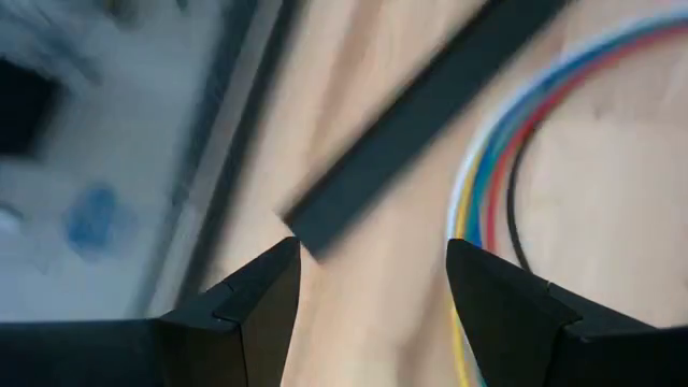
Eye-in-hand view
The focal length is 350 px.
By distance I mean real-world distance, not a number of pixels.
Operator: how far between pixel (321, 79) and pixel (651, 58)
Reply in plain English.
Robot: A string stretched from pixel (321, 79) to pixel (651, 58) would measure 0.237 m.
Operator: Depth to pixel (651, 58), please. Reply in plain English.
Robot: Pixel (651, 58) sits 0.226 m from the camera.
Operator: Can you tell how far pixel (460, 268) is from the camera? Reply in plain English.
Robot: Relative to the camera, pixel (460, 268) sits at a depth of 0.096 m.
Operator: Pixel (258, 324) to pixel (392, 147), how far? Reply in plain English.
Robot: Straight-line distance, pixel (258, 324) to pixel (392, 147): 0.220 m.
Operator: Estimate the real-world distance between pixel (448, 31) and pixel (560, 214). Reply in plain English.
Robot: Going straight from pixel (448, 31) to pixel (560, 214) covers 0.164 m.
